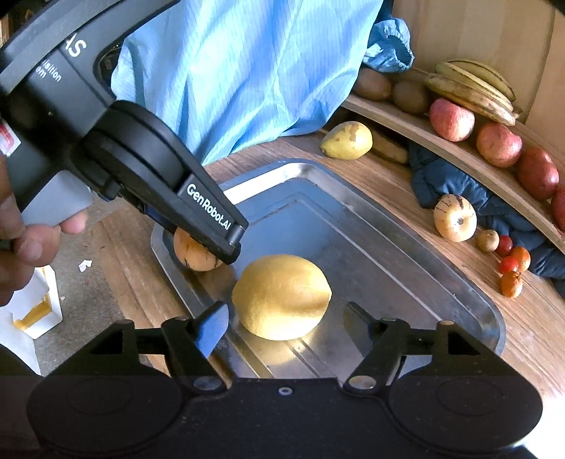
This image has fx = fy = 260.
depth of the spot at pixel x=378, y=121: 12.3 in
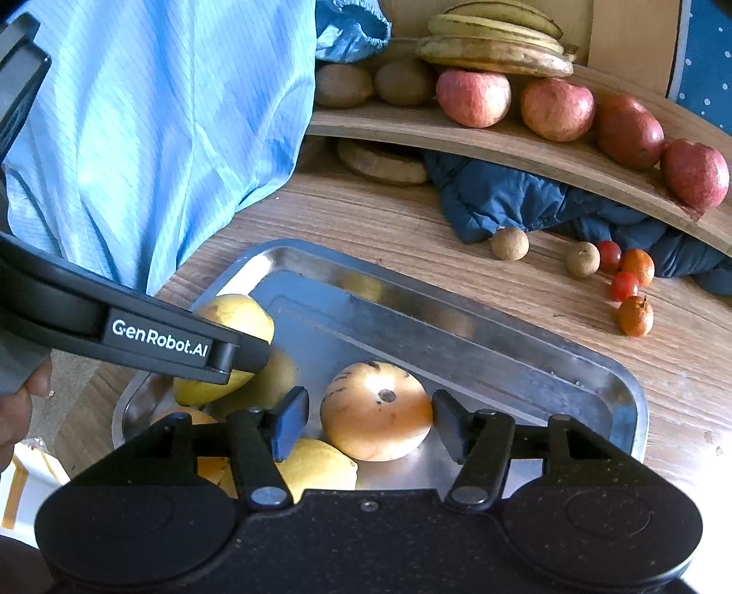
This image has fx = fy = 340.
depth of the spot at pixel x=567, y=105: 7.8 in
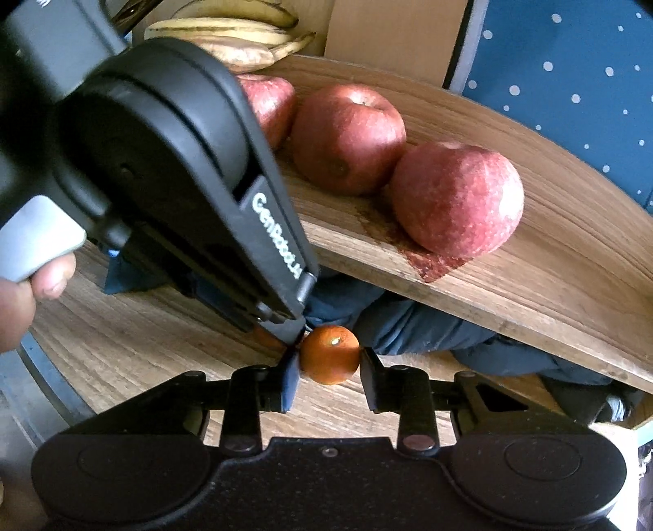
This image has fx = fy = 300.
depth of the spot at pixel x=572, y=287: 6.1 in
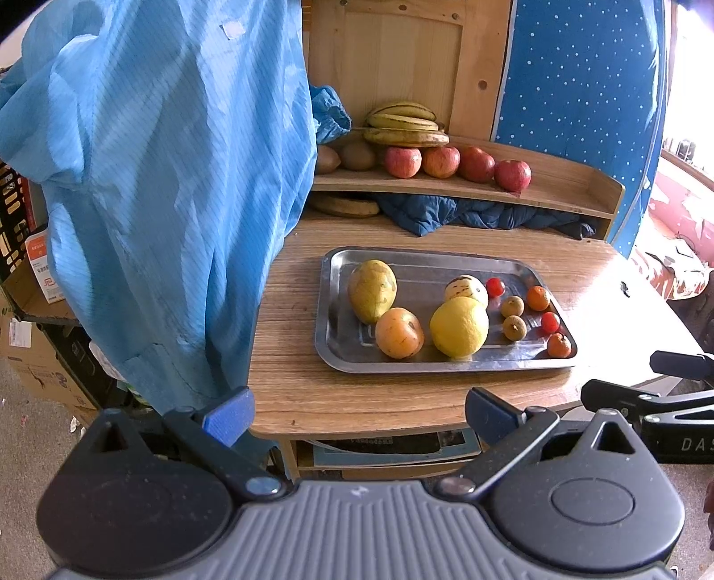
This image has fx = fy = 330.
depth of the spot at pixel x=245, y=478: 2.4 in
